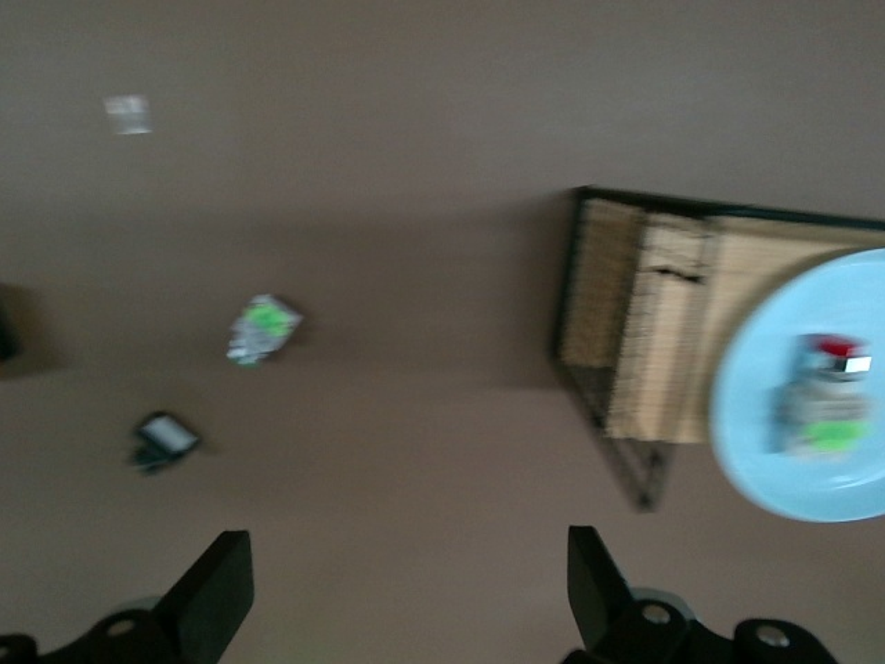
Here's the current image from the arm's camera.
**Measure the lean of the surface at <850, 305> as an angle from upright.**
around 79 deg

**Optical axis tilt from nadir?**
around 17 deg

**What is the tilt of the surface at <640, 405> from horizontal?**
around 14 deg

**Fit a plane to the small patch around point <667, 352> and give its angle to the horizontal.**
around 9 deg

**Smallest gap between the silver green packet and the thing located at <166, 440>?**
around 101 millimeters

